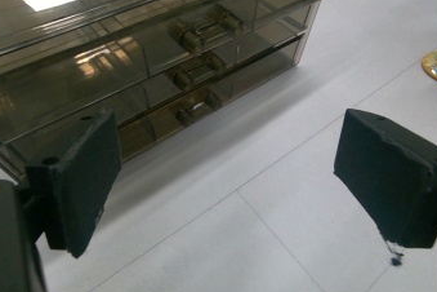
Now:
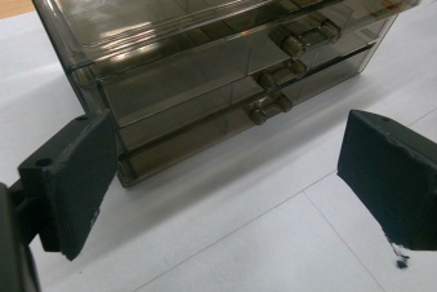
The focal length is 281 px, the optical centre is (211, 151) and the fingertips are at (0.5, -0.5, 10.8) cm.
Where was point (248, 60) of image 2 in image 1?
[145, 60]
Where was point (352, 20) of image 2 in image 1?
[265, 11]
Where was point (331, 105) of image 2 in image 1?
[268, 99]
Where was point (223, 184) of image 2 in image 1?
[153, 191]
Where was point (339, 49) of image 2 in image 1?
[268, 41]
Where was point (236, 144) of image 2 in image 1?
[168, 148]
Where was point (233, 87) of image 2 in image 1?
[146, 89]
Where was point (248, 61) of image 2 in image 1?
[145, 61]
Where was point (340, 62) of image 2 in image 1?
[270, 55]
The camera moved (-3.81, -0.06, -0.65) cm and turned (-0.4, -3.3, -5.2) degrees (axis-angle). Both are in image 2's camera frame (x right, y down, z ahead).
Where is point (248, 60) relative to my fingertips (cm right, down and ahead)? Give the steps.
Same point in image 1: (145, 60)
Lens distortion: small
With the camera's turn undone = (145, 60) rotated by (0.4, 3.3, 5.2) degrees = (170, 54)
Shift in x = 170 - 248 = -78 px
Pixels from centre = 170 - 211 = -41 px
Depth = (focal length · move right - pixels from centre · move ahead) / shift = (281 · (-3.81) - (-41) · (-0.65)) / (-78) = (-1070.61 - 26.65) / (-78) = -1097.26 / (-78) = 14.1 cm
Right of the camera = (x - centre x) · depth / focal length = (248 - 211) · 14.1 / 281 = 1.9 cm
Down from the camera = (y - centre y) · depth / focal length = (60 - 151) · 14.1 / 281 = -4.6 cm
From the fingertips = (right, down, depth) - fingertips = (1.9, -4.6, 14.1) - (0.5, -0.5, 10.8) = (1.4, -4.1, 3.3) cm
Between the fingers? no
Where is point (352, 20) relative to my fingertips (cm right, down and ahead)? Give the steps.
Same point in image 1: (265, 11)
Lens distortion: small
With the camera's turn undone = (265, 11) rotated by (0.4, 3.3, 5.2) degrees = (295, 13)
Shift in x = 295 - 352 = -57 px
Pixels from centre = 295 - 211 = 84 px
Depth = (focal length · move right - pixels from centre · move ahead) / shift = (281 · (-3.81) - 84 · (-0.65)) / (-57) = (-1070.61 - (-54.6)) / (-57) = -1016.01 / (-57) = 17.8 cm
Right of the camera ≈ 9.0 cm
Down from the camera ≈ -8.5 cm
From the fingertips = (right, down, depth) - fingertips = (9.0, -8.5, 17.8) - (0.5, -0.5, 10.8) = (8.5, -8.0, 7.0) cm
Between the fingers? no
